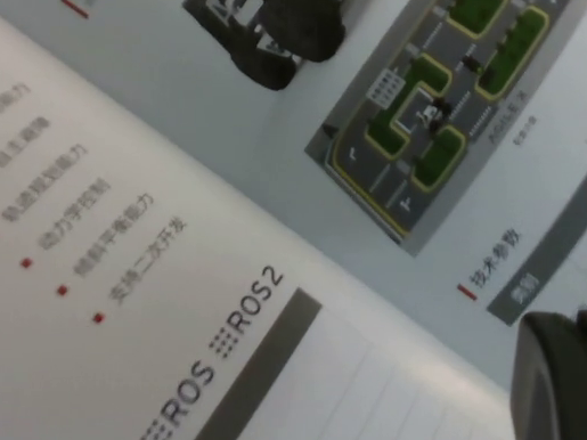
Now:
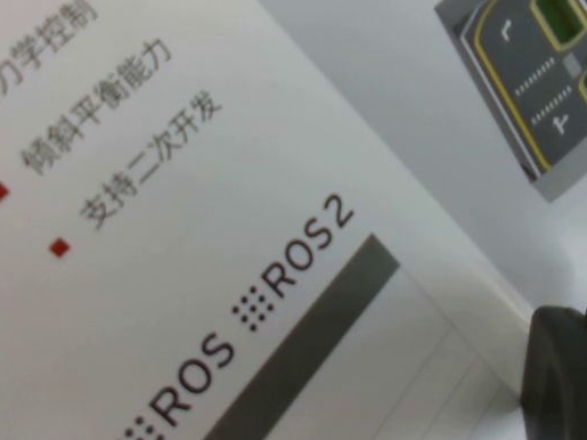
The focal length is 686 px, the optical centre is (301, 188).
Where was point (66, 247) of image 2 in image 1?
[102, 317]
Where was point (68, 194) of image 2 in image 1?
[101, 288]
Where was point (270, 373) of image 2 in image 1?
on the gripper
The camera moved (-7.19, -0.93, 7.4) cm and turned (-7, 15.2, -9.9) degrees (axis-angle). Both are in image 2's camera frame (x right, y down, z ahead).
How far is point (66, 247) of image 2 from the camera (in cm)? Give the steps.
Match in image 1: (102, 317)
Lens distortion: small
With the camera's turn undone = (102, 317) rotated by (7, -15.2, 9.9) degrees = (-127, 186)
Disparity in x = -127 - 66 = -193 px
Pixels from centre = -127 - 301 = -428 px
Depth = (focal length · move right - pixels from centre · move ahead) / disparity = (686 · (-7.19) - (-428) · 7.4) / (-193) = (-4932.34 - (-3167.2)) / (-193) = -1765.14 / (-193) = 9.1 cm
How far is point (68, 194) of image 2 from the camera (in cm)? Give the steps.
Match in image 1: (101, 288)
Lens distortion: small
With the camera's turn undone = (101, 288) rotated by (7, -15.2, 9.9) degrees = (-124, 154)
Disparity in x = -124 - 68 = -192 px
Pixels from centre = -124 - 301 = -425 px
Depth = (focal length · move right - pixels from centre · move ahead) / disparity = (686 · (-7.19) - (-425) · 7.4) / (-192) = (-4932.34 - (-3145)) / (-192) = -1787.34 / (-192) = 9.3 cm
